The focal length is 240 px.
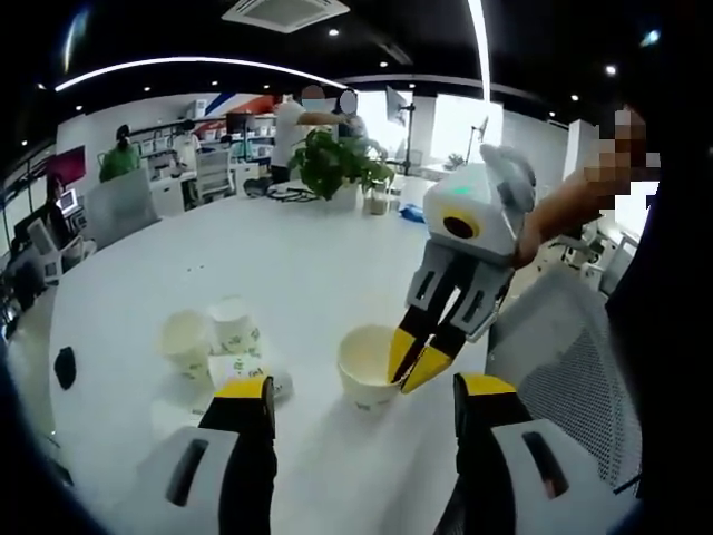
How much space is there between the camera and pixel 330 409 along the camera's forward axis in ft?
0.770

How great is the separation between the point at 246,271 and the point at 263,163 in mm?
5521

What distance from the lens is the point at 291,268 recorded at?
496 millimetres

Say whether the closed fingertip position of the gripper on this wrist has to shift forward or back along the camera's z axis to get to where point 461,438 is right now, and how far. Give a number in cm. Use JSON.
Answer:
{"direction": "back", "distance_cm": 5.2}

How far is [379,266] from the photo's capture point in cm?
52.8

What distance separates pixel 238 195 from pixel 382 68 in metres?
4.926

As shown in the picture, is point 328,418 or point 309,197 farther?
point 309,197

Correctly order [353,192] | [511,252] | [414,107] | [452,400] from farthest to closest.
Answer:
[414,107] > [353,192] > [452,400] > [511,252]

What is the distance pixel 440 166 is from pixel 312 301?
169.19 inches

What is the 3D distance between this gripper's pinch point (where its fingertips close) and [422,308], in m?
0.087

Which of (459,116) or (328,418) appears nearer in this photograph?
(328,418)

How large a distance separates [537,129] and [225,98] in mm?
7193

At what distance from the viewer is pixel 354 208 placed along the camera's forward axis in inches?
35.96

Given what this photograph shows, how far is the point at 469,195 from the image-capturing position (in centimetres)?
13.4

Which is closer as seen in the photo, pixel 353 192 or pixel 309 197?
pixel 353 192

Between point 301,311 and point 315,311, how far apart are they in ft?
0.080

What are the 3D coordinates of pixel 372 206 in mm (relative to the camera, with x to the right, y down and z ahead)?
(39, -226, 873)

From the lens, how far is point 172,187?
1878 mm

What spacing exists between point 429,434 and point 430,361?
0.125m

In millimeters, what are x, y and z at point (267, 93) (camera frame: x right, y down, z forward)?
(-2421, -4441, 4469)

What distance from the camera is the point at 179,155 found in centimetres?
264.0

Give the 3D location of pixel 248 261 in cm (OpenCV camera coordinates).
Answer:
(-26.5, -1.2, 50.7)

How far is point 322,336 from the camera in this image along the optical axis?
1.109 feet

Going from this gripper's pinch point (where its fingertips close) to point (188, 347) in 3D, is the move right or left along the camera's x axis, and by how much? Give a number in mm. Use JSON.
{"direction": "left", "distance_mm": 181}

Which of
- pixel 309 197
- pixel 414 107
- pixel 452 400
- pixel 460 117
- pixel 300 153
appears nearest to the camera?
pixel 452 400

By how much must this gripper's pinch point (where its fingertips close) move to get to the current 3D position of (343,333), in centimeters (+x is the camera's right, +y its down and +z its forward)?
(-2.6, 5.1, 22.2)

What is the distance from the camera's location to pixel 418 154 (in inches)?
180.04
